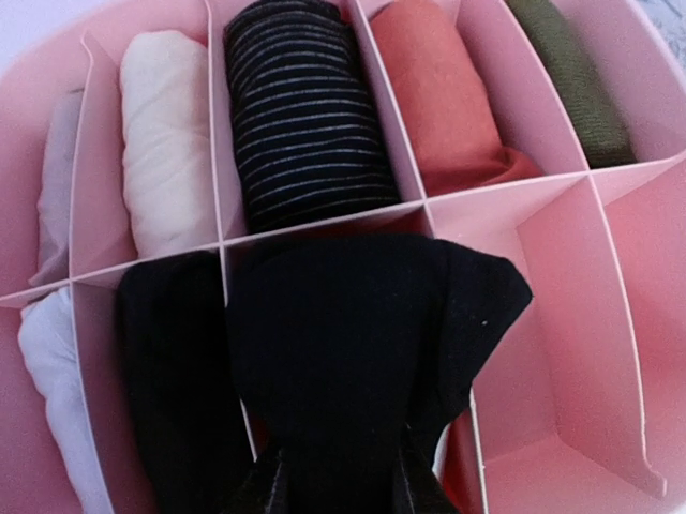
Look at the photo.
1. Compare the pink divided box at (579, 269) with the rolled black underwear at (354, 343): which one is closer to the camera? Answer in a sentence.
Of the rolled black underwear at (354, 343) and the pink divided box at (579, 269), the one nearer the lens is the rolled black underwear.
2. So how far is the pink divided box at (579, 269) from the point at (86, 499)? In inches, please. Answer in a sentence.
Measured in 3D, the distance from the pink divided box at (579, 269) to the point at (86, 499) is 7.8 in.
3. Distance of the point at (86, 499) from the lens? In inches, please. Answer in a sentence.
The photo places the point at (86, 499) at a depth of 3.5 in.
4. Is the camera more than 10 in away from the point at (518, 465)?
No
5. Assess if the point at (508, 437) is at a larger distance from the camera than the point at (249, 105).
Yes
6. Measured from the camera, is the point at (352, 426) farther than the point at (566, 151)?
No
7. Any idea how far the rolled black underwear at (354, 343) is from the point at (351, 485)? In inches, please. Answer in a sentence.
The vector from the rolled black underwear at (354, 343) to the point at (351, 485) has a length of 1.2 in.
